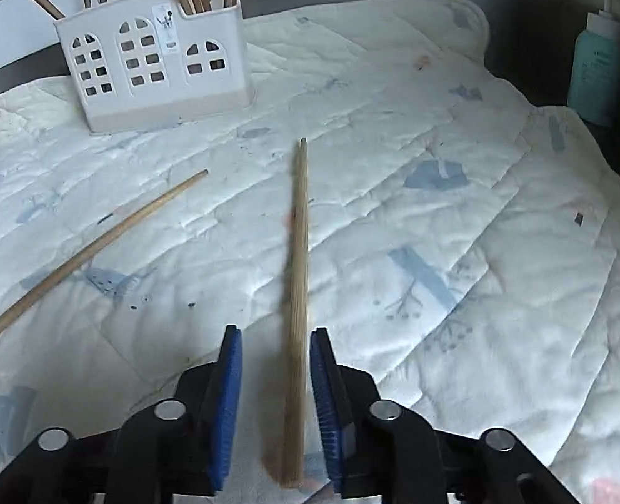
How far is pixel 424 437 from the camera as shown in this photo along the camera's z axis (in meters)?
0.07

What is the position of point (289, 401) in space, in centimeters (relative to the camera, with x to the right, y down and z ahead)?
(-0.7, 5.5, 13.5)

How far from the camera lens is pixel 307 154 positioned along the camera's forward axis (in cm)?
27.5

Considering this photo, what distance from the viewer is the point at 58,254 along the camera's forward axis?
0.21 meters

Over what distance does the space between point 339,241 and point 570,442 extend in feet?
0.48

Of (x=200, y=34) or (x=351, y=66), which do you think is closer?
(x=200, y=34)

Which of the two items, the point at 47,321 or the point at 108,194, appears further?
the point at 108,194

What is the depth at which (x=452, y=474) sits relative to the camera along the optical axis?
2.66 inches

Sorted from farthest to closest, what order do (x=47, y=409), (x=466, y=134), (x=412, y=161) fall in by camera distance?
(x=466, y=134) > (x=412, y=161) > (x=47, y=409)

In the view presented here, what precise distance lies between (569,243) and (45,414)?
0.28 meters

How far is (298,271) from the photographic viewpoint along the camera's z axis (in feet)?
0.59

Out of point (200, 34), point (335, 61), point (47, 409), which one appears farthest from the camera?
point (335, 61)

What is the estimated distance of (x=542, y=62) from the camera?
1.378ft

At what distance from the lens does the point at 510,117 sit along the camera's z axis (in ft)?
0.97

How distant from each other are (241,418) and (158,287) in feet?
0.29

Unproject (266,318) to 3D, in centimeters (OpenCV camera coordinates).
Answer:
(-1.9, 2.9, 16.8)

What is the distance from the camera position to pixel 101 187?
10.73 inches

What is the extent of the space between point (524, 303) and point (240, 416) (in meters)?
0.13

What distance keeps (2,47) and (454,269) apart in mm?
655

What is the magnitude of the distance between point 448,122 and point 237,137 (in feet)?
0.59

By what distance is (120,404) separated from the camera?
13.7 cm

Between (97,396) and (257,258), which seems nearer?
(97,396)

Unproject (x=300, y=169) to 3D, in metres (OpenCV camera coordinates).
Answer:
(-0.006, -0.056, 0.258)
